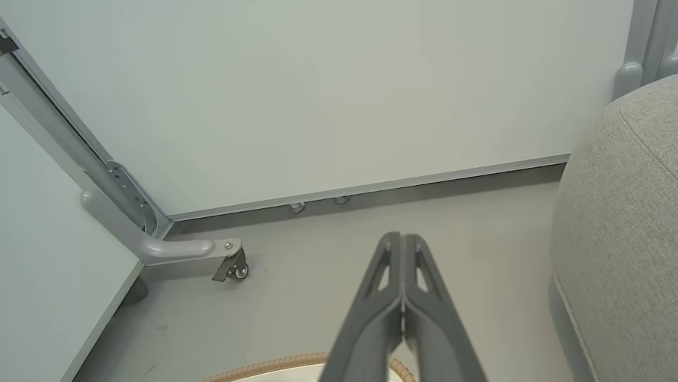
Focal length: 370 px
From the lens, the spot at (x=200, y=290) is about 0.78 m away.
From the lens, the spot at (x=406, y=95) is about 0.61 m away.
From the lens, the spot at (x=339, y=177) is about 0.75 m away.
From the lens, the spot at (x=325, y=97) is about 0.64 m away.
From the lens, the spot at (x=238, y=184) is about 0.79 m away.
